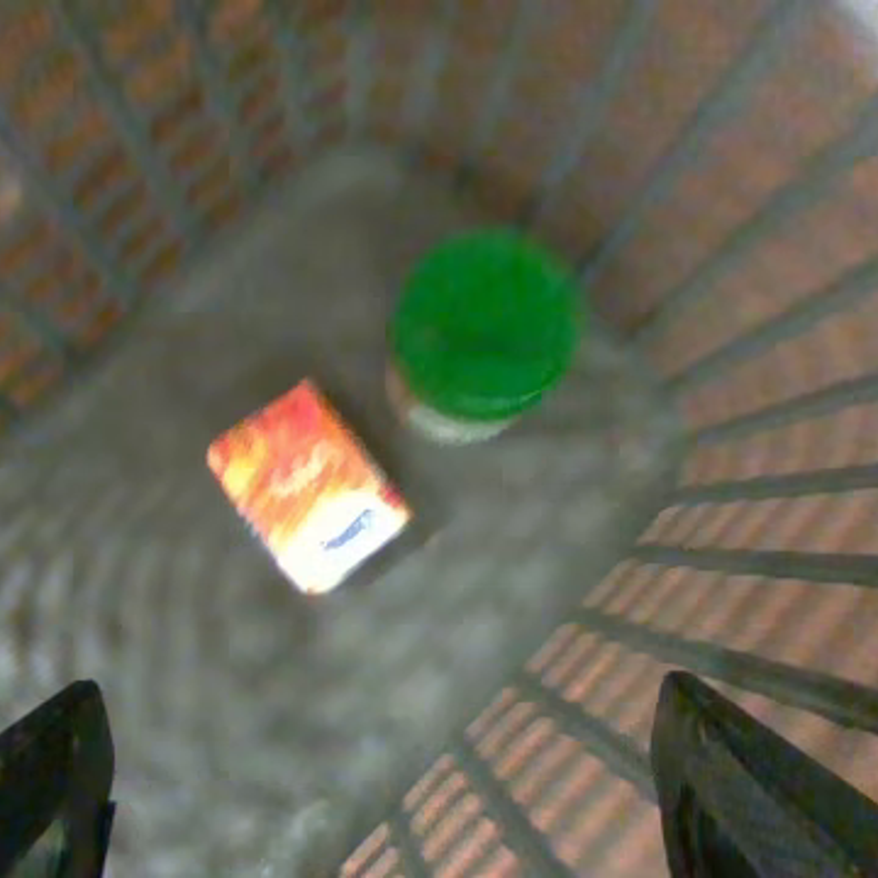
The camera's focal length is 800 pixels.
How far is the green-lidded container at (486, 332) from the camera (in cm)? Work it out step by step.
Physical size ≈ 6.3 cm
Edge pixels: (404, 300), (559, 378)
Apparent size = sqrt((559 - 404)^2 + (378 - 300)^2) = 174 px
Distance from the camera = focal length * physical size / apparent size = 800 * 6.3 / 174 = 29.0 cm
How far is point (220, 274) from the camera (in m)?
0.368
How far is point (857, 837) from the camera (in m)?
0.062
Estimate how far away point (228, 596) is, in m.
0.347
